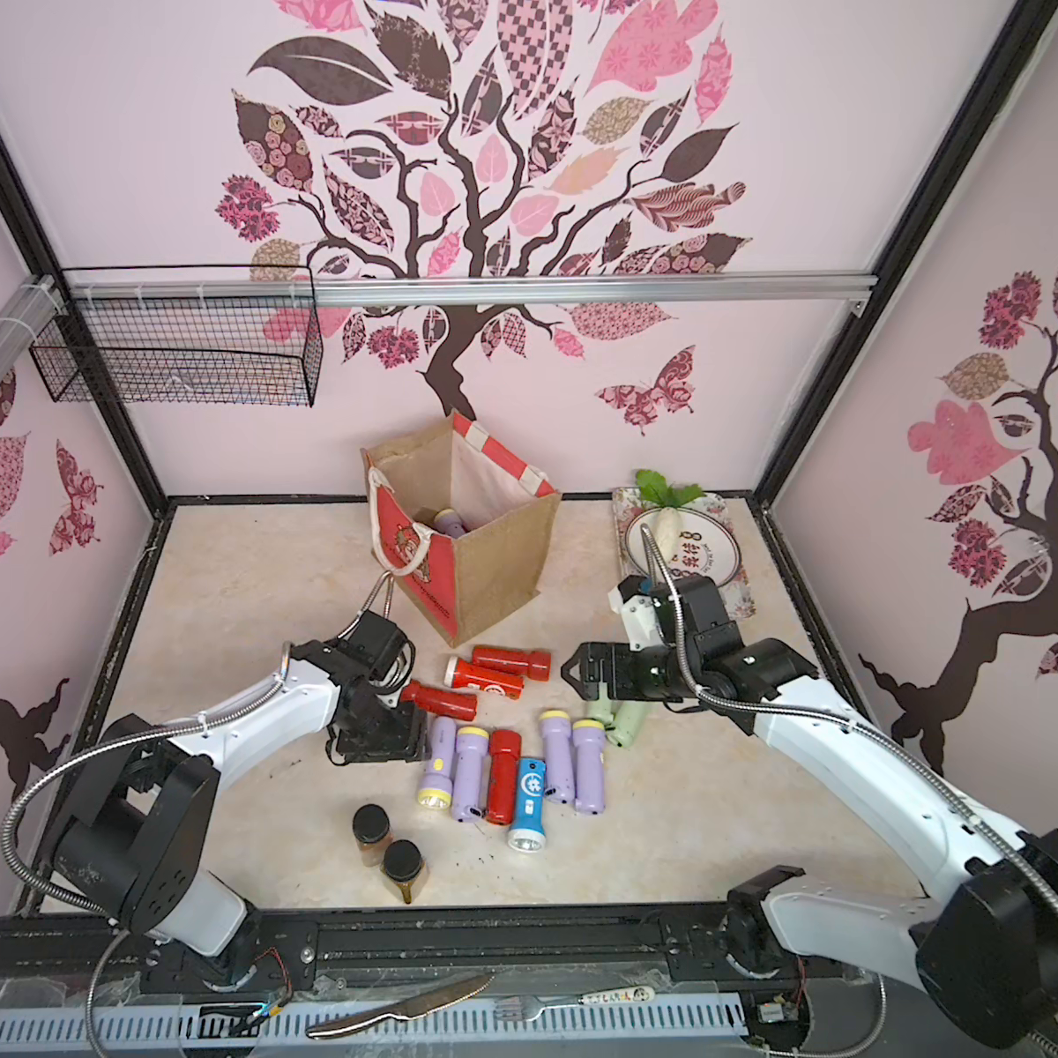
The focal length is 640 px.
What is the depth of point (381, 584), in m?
0.77
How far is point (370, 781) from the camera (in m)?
0.89
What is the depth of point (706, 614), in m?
0.63
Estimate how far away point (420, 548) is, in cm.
89.9
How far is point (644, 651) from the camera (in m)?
0.73
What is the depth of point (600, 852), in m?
0.83
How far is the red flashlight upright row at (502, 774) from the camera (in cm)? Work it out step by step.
Real size: about 12.7 cm
Edge pixels: (498, 823), (507, 726)
Apparent size = sqrt((507 - 498)^2 + (823 - 726)^2) = 97 px
Distance from the camera = focal length * real size / apparent size = 640 * 12.7 / 97 = 83.8 cm
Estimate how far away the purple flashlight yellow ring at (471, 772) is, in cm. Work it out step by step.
Real size: about 12.2 cm
Edge pixels: (471, 726), (471, 818)
Apparent size = 818 - 726 = 92 px
Distance from the camera = focal length * real size / apparent size = 640 * 12.2 / 92 = 84.9 cm
